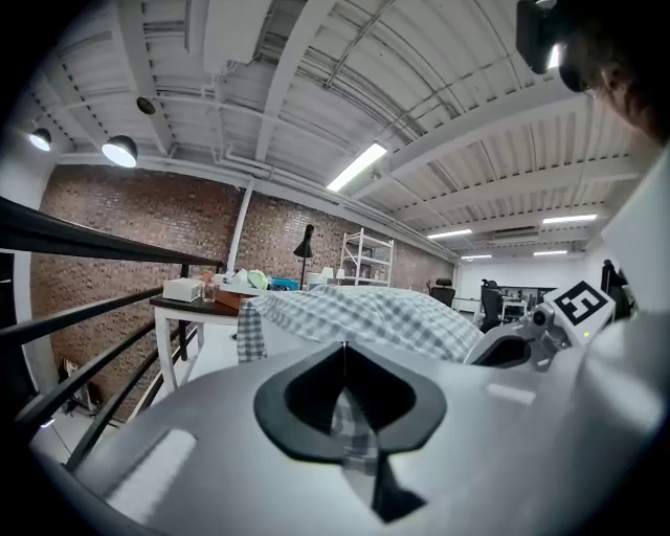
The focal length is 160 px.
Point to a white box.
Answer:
(184, 289)

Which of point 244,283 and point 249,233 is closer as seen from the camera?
point 244,283

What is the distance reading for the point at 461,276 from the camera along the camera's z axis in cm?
487.9

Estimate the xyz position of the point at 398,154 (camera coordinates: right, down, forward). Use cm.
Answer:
(88.3, -167.6, 205.4)

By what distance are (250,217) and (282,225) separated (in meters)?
0.596

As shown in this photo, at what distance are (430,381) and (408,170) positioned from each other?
2.626m

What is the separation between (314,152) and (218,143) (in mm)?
1630

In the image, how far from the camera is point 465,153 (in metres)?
1.728

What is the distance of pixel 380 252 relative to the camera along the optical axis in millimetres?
4069

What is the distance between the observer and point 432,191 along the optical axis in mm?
2883

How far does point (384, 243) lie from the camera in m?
3.395

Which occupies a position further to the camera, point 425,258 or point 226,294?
point 425,258

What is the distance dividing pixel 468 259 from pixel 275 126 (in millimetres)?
6427

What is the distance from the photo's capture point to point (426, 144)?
5.325ft

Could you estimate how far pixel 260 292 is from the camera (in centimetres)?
67.4

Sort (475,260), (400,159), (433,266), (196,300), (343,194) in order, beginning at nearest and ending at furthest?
(196,300) → (400,159) → (343,194) → (475,260) → (433,266)

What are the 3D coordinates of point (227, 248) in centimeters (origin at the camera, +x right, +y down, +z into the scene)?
(-191.7, -26.8, 236.9)

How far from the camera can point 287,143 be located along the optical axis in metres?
2.139
